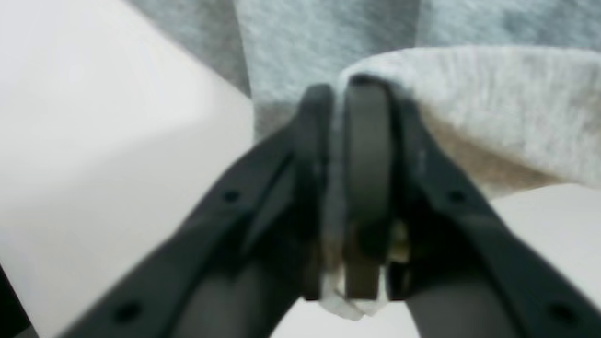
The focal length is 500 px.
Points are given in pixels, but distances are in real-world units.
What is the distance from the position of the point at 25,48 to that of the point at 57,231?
0.119m

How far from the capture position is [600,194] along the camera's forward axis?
188 mm

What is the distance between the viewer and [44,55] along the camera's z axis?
0.307 meters

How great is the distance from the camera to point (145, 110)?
0.931ft

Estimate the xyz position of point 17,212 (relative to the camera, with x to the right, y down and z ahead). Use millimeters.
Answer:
(-189, 29, 361)

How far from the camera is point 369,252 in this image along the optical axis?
0.307 feet

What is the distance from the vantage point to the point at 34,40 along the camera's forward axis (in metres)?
0.307

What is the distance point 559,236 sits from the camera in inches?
7.83

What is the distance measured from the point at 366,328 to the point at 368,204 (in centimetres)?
18.5

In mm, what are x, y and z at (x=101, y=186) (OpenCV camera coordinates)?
(-118, 10, 317)

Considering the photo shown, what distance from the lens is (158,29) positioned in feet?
0.864

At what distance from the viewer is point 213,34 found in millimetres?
243

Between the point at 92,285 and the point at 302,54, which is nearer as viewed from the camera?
the point at 302,54

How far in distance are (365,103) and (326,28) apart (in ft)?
0.326

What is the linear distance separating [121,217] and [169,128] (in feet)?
0.242

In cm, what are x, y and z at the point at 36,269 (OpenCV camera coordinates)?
(-18.2, 6.9, 37.1)

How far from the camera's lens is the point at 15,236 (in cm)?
37.1

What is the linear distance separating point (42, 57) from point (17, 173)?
0.087 m

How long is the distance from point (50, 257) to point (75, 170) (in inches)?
2.98
